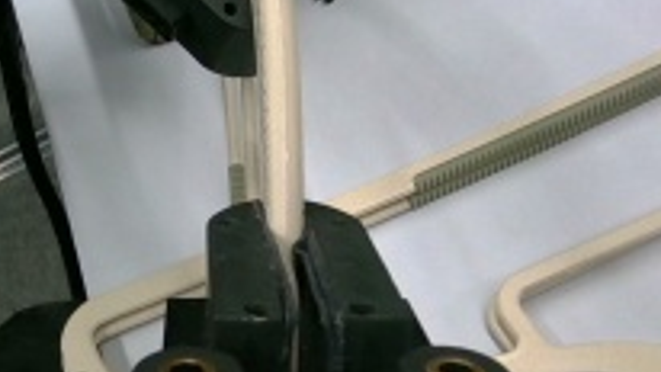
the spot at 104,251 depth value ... 268 mm
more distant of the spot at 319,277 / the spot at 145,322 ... the spot at 145,322
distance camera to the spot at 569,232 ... 235 mm
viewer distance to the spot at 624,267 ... 224 mm
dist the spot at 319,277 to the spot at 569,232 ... 162 mm
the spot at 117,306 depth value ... 242 mm
